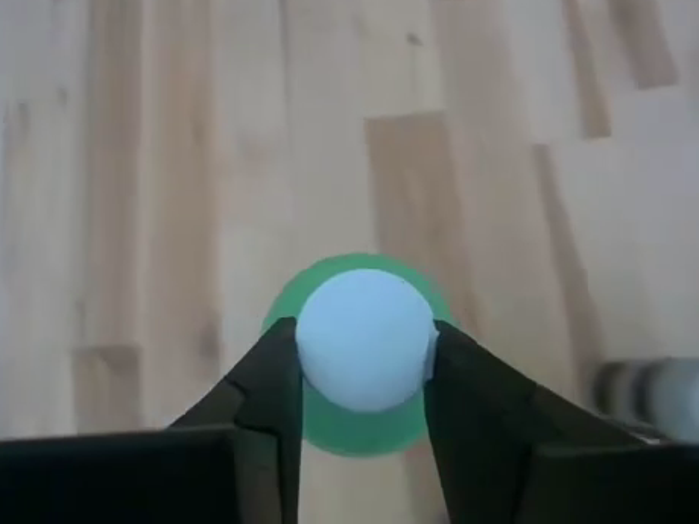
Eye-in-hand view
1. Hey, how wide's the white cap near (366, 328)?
2.6 cm
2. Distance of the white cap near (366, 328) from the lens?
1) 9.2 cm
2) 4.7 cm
1
